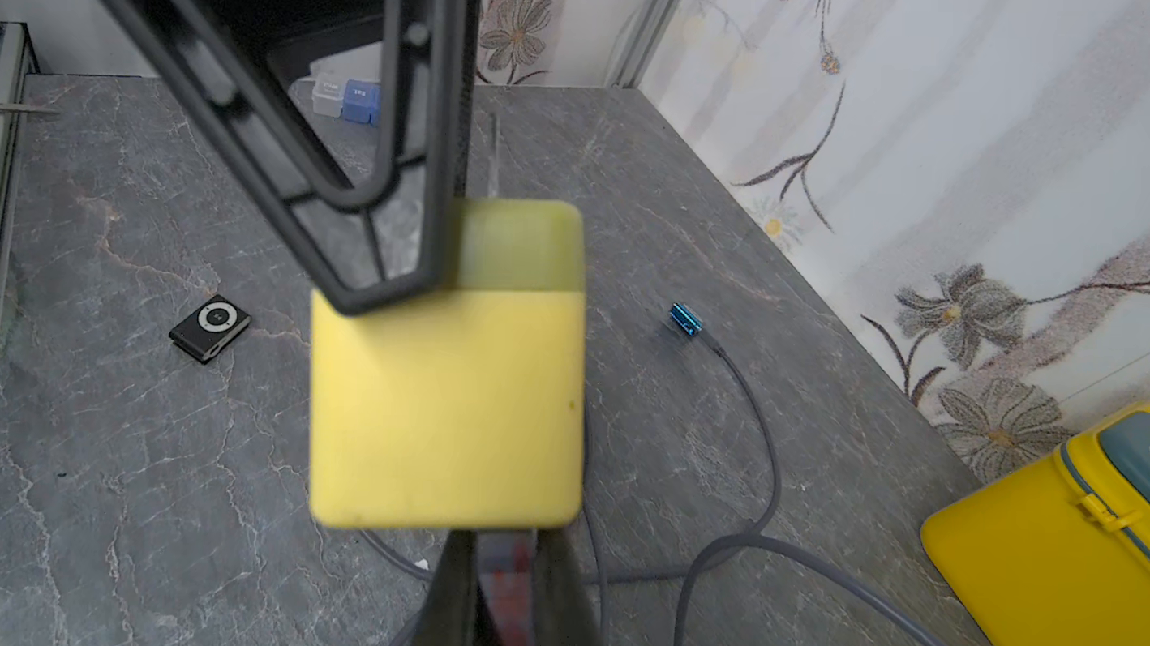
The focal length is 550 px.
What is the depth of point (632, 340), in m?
0.491
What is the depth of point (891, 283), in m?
0.586
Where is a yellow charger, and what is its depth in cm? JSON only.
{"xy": [446, 383], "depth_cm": 7.2}
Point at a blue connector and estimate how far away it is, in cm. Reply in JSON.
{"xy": [684, 316], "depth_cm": 49.8}
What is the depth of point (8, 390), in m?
0.319
